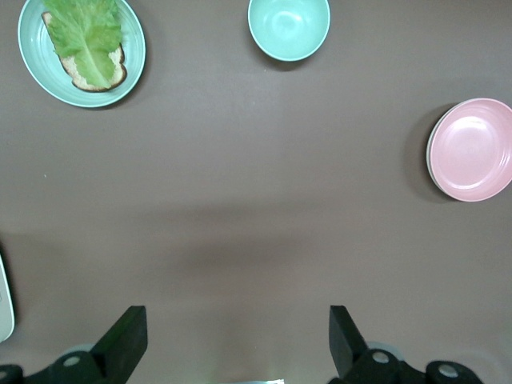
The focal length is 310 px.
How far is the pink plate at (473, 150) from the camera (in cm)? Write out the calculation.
Actual size ≈ 19.8 cm
Edges: (468, 100), (468, 202)
Size in the image = 202 - 100 = 102 px
Distance = focal length · actual size / size in the image = 310 · 19.8 / 102 = 60.2 cm
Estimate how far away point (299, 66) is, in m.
0.564
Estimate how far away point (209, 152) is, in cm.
58.2
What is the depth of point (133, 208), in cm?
59.1
